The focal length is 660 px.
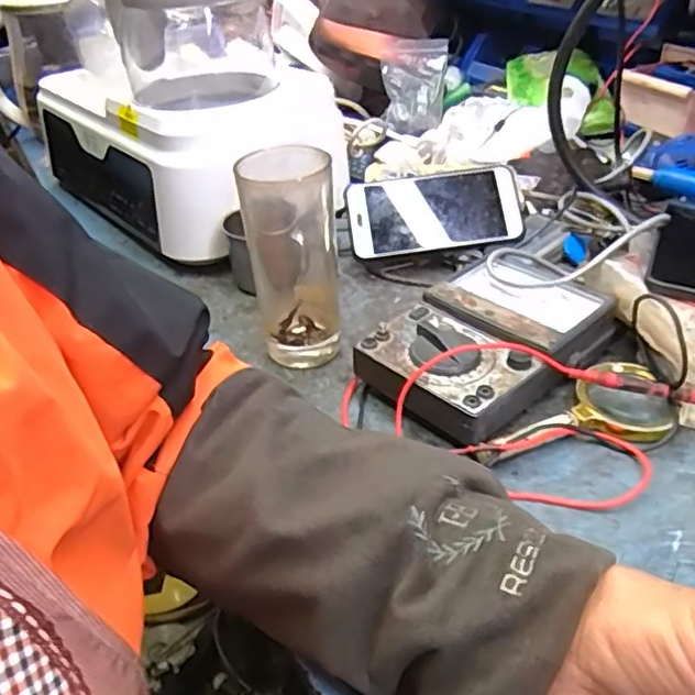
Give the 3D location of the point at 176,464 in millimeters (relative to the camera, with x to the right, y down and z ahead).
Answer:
(-83, 57, 321)

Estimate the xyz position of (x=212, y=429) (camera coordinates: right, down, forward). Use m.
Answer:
(-0.067, 0.041, 0.327)

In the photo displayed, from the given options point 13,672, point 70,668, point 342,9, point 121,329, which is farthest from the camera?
point 342,9

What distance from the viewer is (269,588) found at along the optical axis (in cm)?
28.3

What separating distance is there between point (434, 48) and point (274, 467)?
2.198ft

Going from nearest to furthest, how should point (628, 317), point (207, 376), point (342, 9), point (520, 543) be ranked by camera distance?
point (520, 543)
point (207, 376)
point (628, 317)
point (342, 9)

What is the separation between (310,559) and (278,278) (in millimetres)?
297

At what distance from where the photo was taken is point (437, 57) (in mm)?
810

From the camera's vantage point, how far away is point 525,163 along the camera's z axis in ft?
2.392

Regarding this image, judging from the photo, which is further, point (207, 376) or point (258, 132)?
point (258, 132)

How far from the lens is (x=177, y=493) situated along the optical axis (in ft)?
1.043

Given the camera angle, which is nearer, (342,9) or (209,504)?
(209,504)

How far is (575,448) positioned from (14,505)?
13.13 inches

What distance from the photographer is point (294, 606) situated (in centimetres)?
28.0

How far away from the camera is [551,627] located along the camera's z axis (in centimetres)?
23.1

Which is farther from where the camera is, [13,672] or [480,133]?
[480,133]

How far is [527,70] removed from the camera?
90.8cm

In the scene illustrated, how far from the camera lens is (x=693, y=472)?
40.4 cm

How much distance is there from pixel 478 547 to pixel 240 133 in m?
0.443

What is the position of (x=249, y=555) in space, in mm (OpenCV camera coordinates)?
(-43, 91, 289)

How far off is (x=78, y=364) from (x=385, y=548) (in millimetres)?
146

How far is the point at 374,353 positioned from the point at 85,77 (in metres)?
0.608

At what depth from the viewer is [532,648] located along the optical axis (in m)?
0.231
